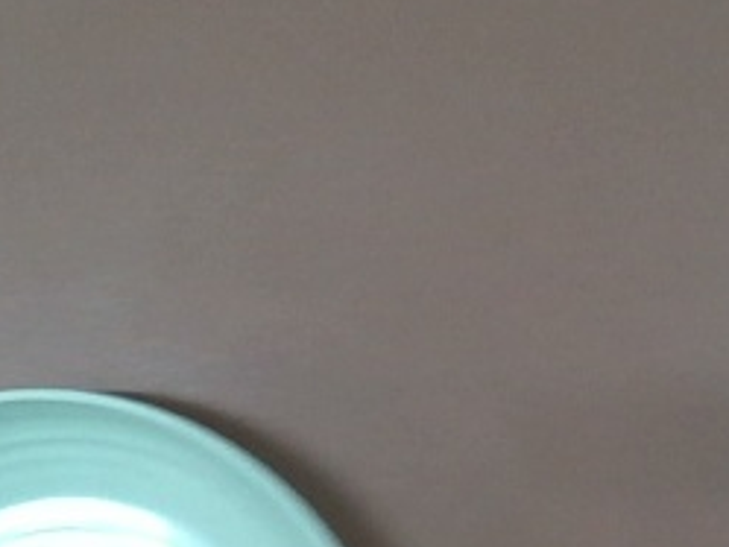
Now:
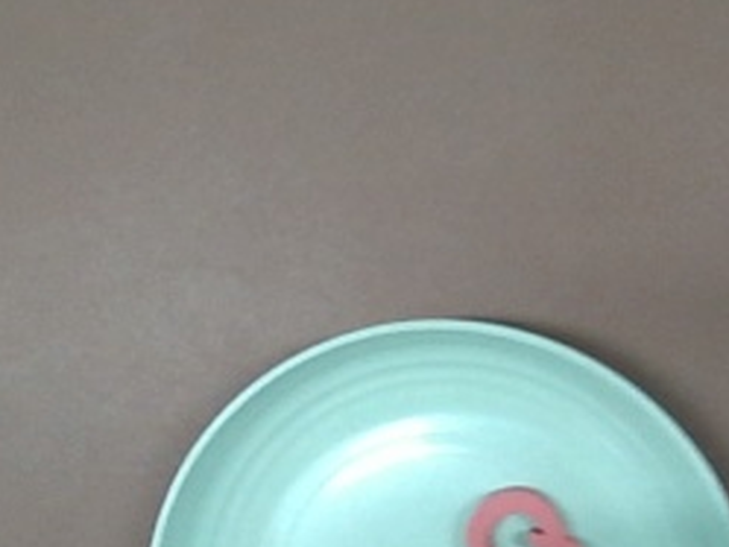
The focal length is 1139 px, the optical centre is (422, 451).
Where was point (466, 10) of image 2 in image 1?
[146, 54]
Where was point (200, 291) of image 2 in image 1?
out of view
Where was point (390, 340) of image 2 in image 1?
[16, 411]
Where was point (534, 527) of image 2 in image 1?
out of view
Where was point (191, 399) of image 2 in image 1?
out of view
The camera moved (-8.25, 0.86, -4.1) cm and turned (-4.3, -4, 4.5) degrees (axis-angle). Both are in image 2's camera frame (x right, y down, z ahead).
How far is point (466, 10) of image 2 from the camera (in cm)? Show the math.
Same point in image 1: (146, 54)
Lens distortion: small
Without the rotation = (146, 54) rotated by (4.3, 4, -4.5) degrees = (188, -17)
Disparity in x = 188 - 466 = -278 px
Pixels from centre = 188 - 422 = -234 px
Depth = (focal length · move right - pixels from centre · move ahead) / disparity = (1139 · (-8.25) - (-234) · (-4.1)) / (-278) = (-9396.75 - 959.4) / (-278) = -10356.15 / (-278) = 37.3 cm
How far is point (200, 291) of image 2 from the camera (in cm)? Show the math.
Same point in image 1: out of view, so can't triangulate
Estimated depth ≈ 39.3 cm
